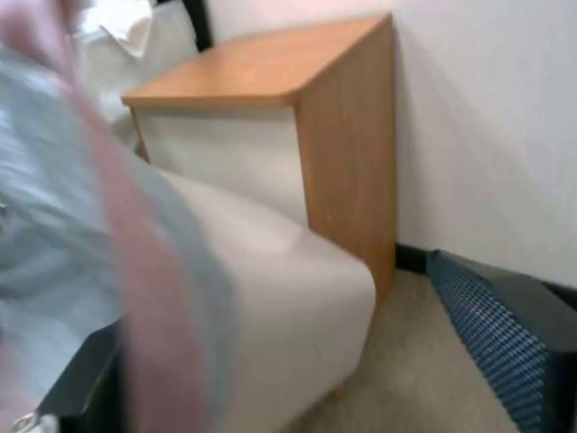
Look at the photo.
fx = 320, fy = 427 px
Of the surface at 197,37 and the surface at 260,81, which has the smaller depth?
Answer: The surface at 260,81 is closest.
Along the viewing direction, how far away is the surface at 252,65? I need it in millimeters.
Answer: About 525 mm from the camera.
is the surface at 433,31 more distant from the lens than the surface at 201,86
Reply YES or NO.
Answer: YES
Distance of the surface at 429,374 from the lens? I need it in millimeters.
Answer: 642 mm.
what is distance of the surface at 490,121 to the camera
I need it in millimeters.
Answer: 592 mm, roughly.
